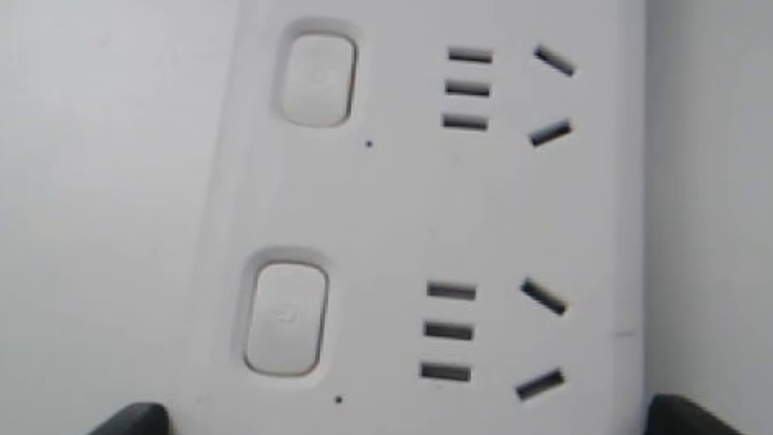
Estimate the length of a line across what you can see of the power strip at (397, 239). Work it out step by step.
Physical size ≈ 6.1 cm
Edges: (203, 239), (641, 241)
Size in pixels = √((641 - 203)² + (241 - 239)²) = 438 px
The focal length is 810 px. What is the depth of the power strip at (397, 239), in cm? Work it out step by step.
Distance from the camera = focal length × physical size / size in pixels = 810 × 6.1 / 438 = 11.3 cm
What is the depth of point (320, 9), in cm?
12.2
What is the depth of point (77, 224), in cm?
15.3
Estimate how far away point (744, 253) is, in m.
0.157
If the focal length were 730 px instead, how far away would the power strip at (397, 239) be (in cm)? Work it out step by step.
Distance from the camera = focal length × physical size / size in pixels = 730 × 6.1 / 438 = 10.2 cm
